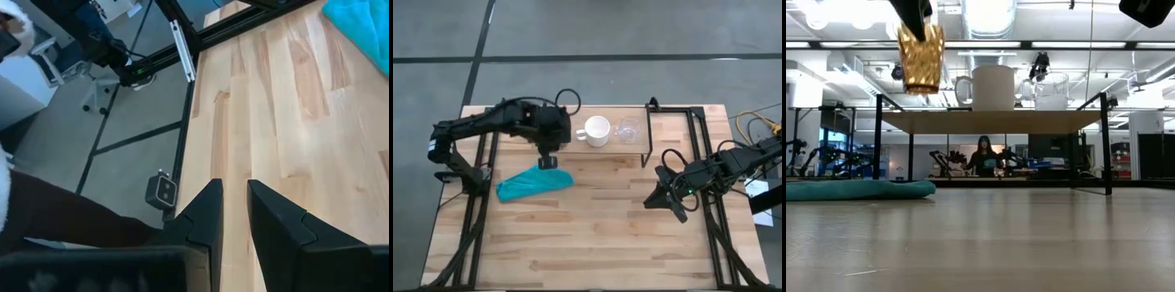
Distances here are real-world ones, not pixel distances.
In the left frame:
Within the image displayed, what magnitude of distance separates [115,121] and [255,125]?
2.29 metres

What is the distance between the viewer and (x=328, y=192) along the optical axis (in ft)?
1.09

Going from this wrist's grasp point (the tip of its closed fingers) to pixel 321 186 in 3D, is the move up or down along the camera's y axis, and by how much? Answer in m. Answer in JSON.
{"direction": "down", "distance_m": 0.037}

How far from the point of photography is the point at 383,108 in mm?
351

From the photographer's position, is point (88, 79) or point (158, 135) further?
point (88, 79)

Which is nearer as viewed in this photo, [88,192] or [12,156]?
[88,192]

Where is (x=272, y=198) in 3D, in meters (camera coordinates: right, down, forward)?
(0.026, 0.017, 0.086)

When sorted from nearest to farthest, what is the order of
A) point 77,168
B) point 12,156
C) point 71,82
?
point 77,168 → point 12,156 → point 71,82

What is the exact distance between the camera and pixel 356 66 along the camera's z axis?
1.355 ft

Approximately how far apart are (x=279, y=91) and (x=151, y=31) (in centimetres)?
320.5

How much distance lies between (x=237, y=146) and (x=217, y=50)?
1.042ft

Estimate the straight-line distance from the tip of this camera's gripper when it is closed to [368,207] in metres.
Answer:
0.27

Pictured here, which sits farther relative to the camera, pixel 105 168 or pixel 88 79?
pixel 88 79

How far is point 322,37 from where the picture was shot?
0.49 meters

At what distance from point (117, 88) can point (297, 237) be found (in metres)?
3.10

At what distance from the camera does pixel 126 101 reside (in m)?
2.68

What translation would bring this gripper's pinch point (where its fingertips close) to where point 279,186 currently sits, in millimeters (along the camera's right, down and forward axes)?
(105, 40, 270)

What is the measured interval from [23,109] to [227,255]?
14.063ft

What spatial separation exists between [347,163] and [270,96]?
194 mm

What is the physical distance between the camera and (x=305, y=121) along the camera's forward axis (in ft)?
1.35

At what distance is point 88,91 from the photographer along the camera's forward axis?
10.765ft

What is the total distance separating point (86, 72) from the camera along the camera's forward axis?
2691mm

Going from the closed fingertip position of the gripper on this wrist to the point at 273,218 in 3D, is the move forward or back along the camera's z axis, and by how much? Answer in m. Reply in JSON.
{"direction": "back", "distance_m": 0.032}

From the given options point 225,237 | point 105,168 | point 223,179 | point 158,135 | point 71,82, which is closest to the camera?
point 225,237

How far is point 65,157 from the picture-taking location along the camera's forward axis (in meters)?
2.76

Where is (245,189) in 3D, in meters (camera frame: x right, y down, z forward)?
(0.079, 0.067, 0.407)

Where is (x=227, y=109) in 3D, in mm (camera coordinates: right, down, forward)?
(67, -73, 529)
